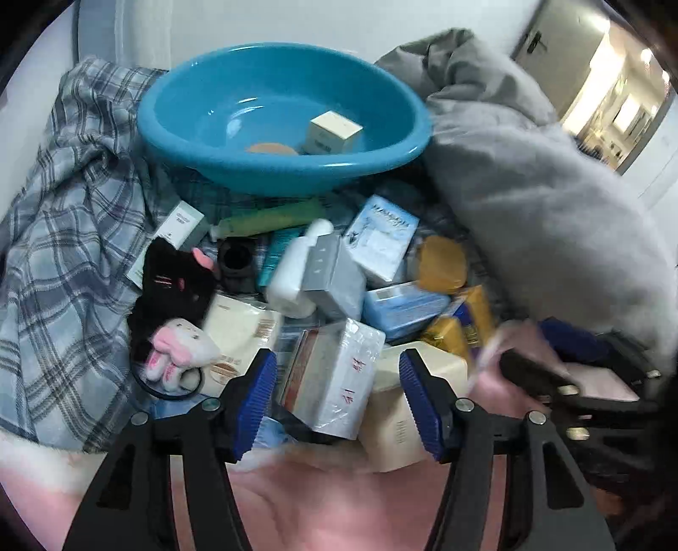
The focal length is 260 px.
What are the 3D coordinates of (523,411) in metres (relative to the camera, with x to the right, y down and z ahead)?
(0.166, 0.112, 0.170)

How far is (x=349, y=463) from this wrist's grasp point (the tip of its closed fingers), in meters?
0.08

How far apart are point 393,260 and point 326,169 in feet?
0.32

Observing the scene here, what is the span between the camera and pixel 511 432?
0.197ft

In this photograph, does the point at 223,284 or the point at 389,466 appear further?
the point at 223,284

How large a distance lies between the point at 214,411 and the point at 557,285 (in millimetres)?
252

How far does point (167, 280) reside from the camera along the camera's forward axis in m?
0.14

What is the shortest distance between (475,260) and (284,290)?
193 mm

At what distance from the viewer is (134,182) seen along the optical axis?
180 millimetres

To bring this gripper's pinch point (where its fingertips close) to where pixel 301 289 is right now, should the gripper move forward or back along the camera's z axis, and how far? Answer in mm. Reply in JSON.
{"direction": "forward", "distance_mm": 40}

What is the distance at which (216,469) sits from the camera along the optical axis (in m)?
0.05

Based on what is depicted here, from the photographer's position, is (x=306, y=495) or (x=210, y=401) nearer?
(x=210, y=401)

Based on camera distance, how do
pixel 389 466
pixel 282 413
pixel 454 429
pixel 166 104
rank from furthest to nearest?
1. pixel 166 104
2. pixel 282 413
3. pixel 389 466
4. pixel 454 429

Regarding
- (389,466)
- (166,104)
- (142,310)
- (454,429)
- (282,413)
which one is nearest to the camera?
(454,429)

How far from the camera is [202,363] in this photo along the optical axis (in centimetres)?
14.4

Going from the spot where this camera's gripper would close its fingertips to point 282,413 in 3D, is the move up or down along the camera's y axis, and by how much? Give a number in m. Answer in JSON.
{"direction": "down", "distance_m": 0.058}

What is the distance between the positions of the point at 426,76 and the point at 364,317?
0.40 meters

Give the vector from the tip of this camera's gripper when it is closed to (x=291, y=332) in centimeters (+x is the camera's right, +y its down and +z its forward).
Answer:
(-3.6, 0.1, 6.6)

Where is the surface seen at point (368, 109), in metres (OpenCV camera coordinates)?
(0.044, -0.265, 0.324)

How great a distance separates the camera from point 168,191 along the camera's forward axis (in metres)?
0.21

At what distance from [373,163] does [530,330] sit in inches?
8.54

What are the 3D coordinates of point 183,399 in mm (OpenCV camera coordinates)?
(-90, 66, 121)

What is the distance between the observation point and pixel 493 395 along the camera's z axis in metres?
0.19

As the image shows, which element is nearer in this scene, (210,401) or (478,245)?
(210,401)

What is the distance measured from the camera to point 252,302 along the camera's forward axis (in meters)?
0.18

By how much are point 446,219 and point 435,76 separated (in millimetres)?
278

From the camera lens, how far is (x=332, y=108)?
351 millimetres
